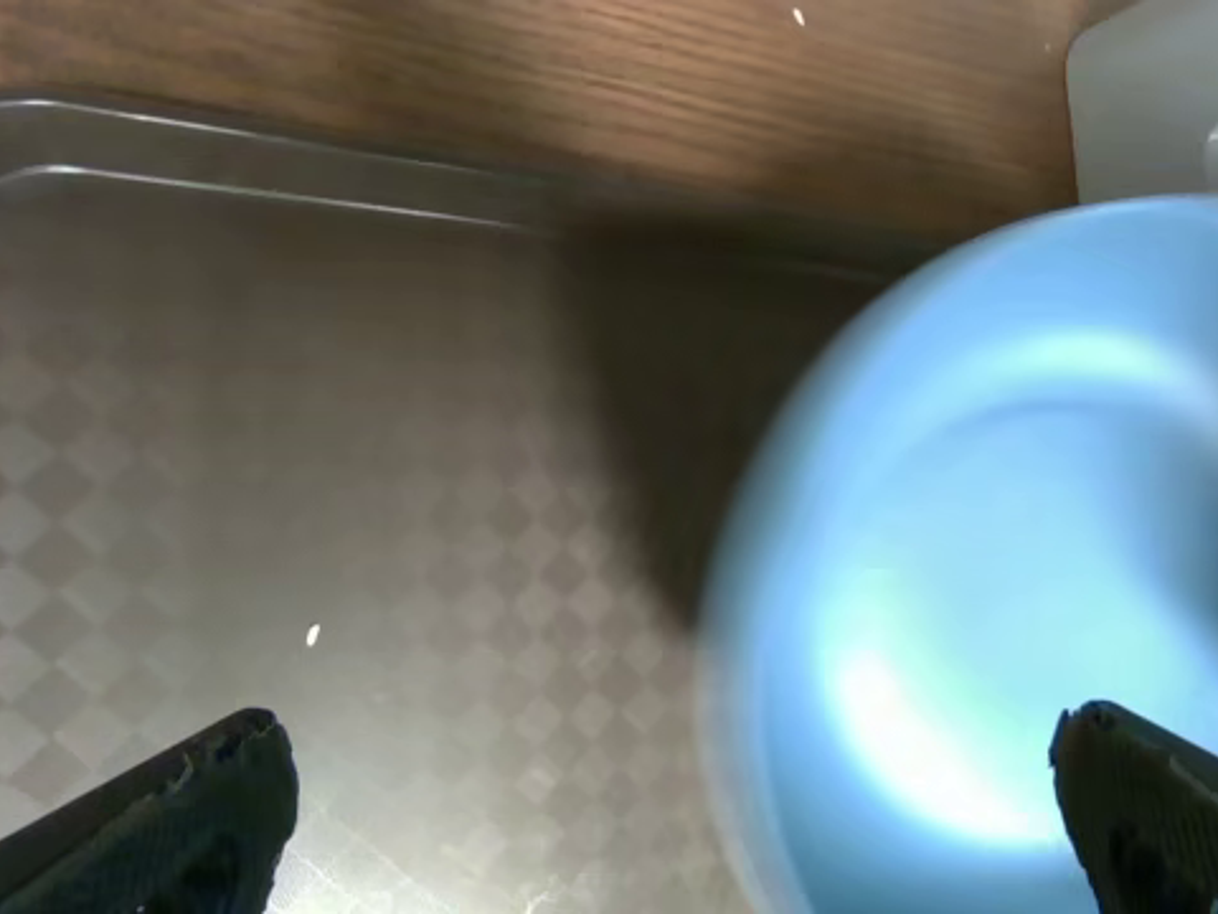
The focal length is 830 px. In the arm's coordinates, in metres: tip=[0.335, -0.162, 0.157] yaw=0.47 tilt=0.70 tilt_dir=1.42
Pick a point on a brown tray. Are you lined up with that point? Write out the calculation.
Brown tray: at (320, 402)
Where the gripper would land if lowered vertically: (418, 618)
Offset right in the image ~ -0.030 m
Offset up in the image ~ 0.061 m
Image right, in the arm's axes = (cos(yaw), sin(yaw)) = (cos(0.47), sin(0.47)) = (0.892, 0.453)
Image up, in the arm's axes = (-sin(yaw), cos(yaw)) = (-0.453, 0.892)
Move = offset right * image right + offset up * image up = -0.030 * (0.892, 0.453) + 0.061 * (-0.453, 0.892) = (-0.054, 0.041) m
New position = tip + move = (0.335, -0.162) + (-0.054, 0.041) = (0.281, -0.121) m
Length of the move = sqrt((-0.054)**2 + 0.041**2) = 0.068 m
Lined up (within 0.02 m)? 0.068 >= 0.02, so no
